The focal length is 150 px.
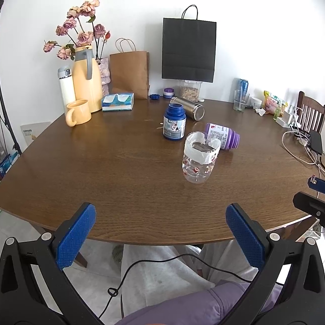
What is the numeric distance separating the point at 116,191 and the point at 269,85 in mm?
1057

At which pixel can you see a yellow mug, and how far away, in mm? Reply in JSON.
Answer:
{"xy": [78, 113], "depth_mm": 488}

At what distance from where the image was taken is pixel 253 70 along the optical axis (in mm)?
682

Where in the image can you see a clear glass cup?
[199, 159]

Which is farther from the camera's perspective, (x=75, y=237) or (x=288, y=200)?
(x=288, y=200)

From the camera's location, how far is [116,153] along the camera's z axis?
389 mm

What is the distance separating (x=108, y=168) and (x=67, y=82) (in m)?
0.432

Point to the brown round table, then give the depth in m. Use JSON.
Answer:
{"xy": [111, 175], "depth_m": 0.327}

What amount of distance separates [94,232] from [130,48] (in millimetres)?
828

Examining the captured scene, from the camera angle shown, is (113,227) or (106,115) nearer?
(113,227)

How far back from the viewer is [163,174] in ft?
1.106

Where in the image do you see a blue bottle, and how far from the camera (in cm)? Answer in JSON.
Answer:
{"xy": [174, 122], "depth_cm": 40.7}

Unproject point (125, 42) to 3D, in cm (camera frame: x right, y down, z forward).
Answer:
(-18.9, -62.7, 60.7)

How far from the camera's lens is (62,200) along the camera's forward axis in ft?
0.851

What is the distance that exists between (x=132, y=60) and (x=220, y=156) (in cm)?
63.0

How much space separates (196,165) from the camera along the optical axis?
11.11 inches

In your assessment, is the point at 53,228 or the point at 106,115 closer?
the point at 53,228

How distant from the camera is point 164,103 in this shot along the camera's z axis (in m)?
0.714

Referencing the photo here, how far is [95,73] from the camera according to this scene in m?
0.528

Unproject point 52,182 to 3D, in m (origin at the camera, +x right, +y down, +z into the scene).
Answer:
(-0.259, 0.049, 0.292)

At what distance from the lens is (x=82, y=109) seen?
49.5 cm
